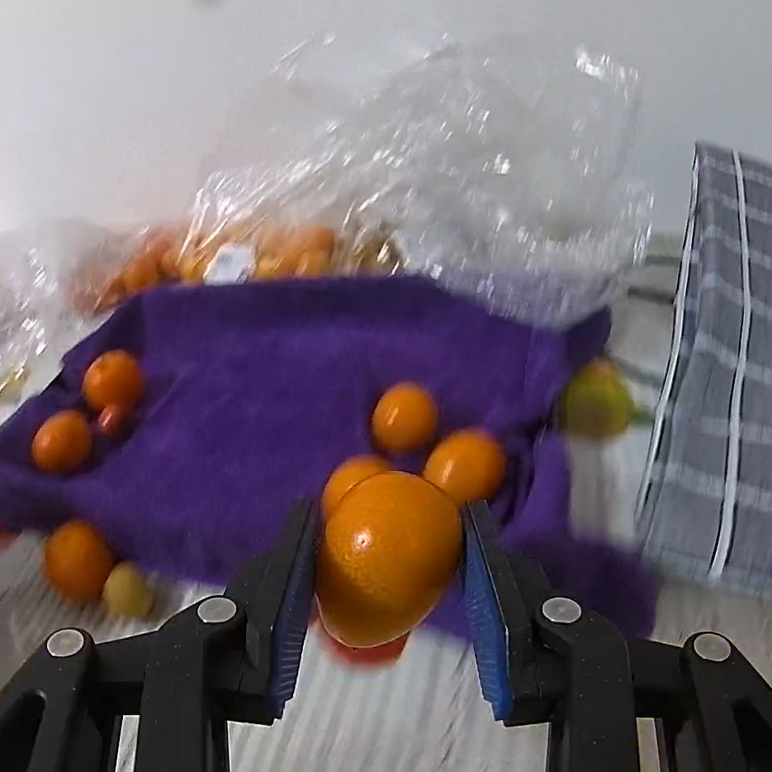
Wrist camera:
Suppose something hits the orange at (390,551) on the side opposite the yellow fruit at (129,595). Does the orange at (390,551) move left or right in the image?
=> left
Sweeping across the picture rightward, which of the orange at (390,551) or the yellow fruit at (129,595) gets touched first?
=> the yellow fruit
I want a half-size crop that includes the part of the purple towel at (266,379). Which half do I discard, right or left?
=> right
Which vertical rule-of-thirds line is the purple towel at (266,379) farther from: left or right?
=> right
